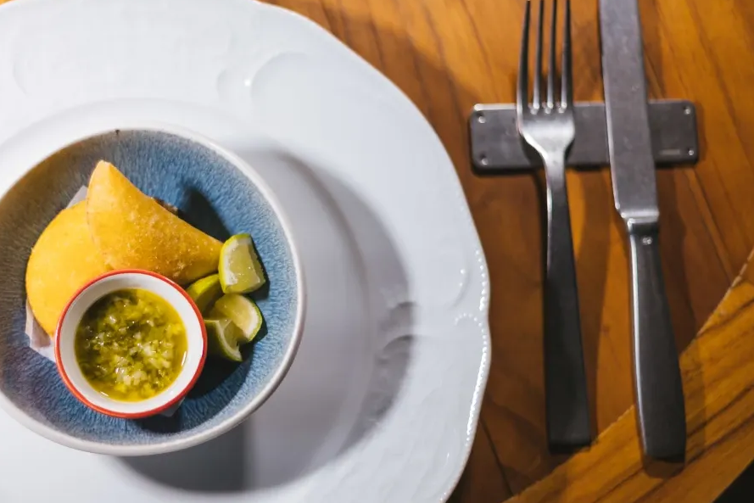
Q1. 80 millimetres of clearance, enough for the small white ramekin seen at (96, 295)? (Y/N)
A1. Y.

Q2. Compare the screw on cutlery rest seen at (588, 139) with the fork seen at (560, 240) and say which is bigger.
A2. The fork.

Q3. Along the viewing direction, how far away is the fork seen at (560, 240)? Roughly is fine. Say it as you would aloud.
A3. Five hundred four millimetres.

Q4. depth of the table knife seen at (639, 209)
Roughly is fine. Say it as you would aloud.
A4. Five hundred eight millimetres.

